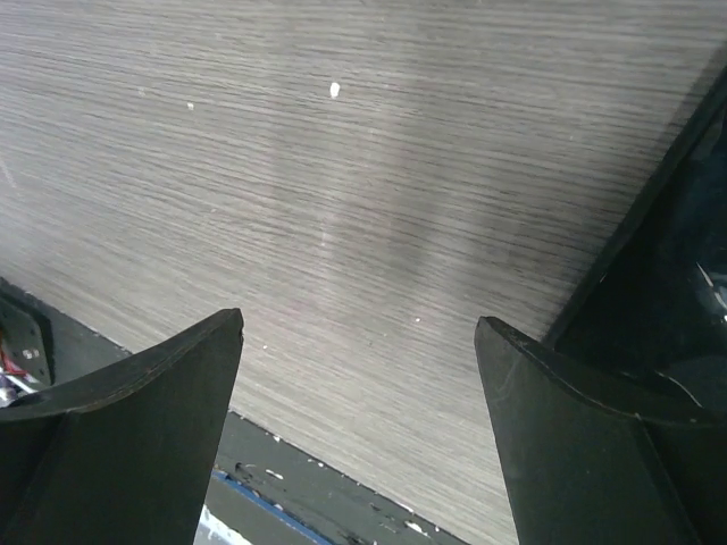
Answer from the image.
> Report the point-to-point distance between pixel <222, 283> and pixel <483, 429>. (in millimetres)
148
> Report the point-to-point distance between pixel <310, 160> and pixel <80, 493>. (in millimetres)
143
> Say the depth of pixel <256, 87>. (in millimetres)
186
> Depth reading at pixel <461, 55> (millimetres)?
143
> is pixel <483, 429> closer than 70 mm to the camera
no
> Please tell me the depth of pixel <80, 493> as seen from the camera. (in millimetres)
68
> Which is closer: pixel <222, 283>, pixel <310, 160>?
pixel <310, 160>
